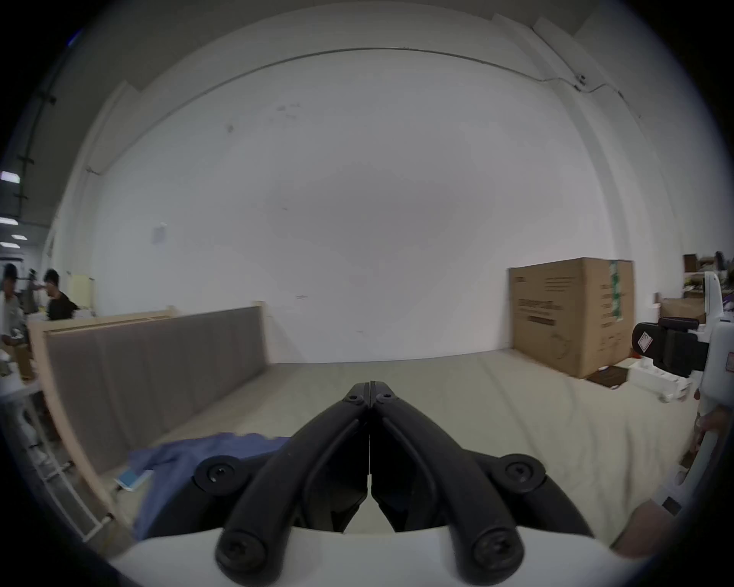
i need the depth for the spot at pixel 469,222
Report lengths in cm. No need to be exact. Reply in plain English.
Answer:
The spot at pixel 469,222 sits 118 cm from the camera.
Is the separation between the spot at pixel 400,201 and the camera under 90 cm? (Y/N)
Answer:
N
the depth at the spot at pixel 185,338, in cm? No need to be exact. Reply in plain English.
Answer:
The picture puts the spot at pixel 185,338 at a depth of 58 cm.
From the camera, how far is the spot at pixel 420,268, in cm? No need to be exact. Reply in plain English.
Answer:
The distance between the camera and the spot at pixel 420,268 comes out to 120 cm.
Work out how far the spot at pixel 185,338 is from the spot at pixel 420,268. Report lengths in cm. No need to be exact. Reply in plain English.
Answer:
The actual distance between the spot at pixel 185,338 and the spot at pixel 420,268 is close to 116 cm.
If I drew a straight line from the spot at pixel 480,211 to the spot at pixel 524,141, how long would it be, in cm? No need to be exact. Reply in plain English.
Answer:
A straight line from the spot at pixel 480,211 to the spot at pixel 524,141 would be 87 cm long.
